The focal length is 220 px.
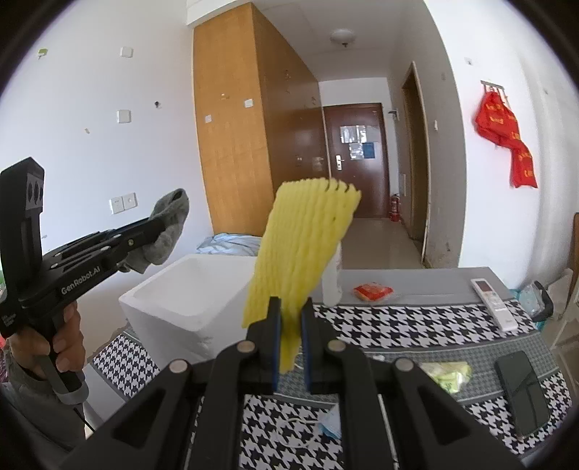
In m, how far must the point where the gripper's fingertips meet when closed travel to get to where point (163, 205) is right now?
0.141

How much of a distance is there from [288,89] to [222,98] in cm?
75.6

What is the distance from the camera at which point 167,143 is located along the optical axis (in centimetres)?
120.6

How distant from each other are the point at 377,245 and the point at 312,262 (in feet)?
8.866

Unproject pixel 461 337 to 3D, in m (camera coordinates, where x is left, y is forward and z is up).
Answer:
(-0.302, 0.279, -0.162)

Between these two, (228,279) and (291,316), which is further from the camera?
(228,279)

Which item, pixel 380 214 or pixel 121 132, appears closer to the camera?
pixel 121 132

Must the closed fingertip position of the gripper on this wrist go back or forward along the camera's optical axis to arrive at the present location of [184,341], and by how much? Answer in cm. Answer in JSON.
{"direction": "forward", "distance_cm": 6.8}

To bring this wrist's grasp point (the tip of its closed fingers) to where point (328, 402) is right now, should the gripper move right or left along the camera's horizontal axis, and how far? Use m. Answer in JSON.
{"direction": "right", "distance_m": 0.051}

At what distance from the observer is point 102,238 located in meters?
0.153

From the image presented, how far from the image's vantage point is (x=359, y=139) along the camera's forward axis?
3.283m

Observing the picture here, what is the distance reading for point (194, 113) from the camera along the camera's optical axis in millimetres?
1391

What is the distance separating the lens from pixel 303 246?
0.105 metres

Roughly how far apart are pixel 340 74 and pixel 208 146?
2794 mm

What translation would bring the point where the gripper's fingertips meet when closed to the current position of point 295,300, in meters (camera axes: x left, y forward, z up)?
(-0.001, -0.025, 0.010)

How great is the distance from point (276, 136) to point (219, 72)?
0.702 metres

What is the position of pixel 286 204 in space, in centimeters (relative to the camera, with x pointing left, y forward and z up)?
(0.2, 13.1, 2.5)

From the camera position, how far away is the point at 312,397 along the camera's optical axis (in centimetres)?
25.2

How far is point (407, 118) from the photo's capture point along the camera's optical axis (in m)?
2.023

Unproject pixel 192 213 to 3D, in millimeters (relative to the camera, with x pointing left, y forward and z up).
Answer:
(719, 1511, 242)

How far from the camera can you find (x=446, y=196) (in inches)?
51.07

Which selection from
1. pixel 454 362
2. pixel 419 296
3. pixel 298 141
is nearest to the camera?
pixel 454 362

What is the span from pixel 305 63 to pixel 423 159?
204.6 centimetres

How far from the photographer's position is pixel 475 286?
37.3 centimetres

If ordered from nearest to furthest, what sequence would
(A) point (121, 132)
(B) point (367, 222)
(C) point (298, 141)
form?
(A) point (121, 132)
(C) point (298, 141)
(B) point (367, 222)

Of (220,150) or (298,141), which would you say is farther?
(298,141)

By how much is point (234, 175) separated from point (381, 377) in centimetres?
161.0
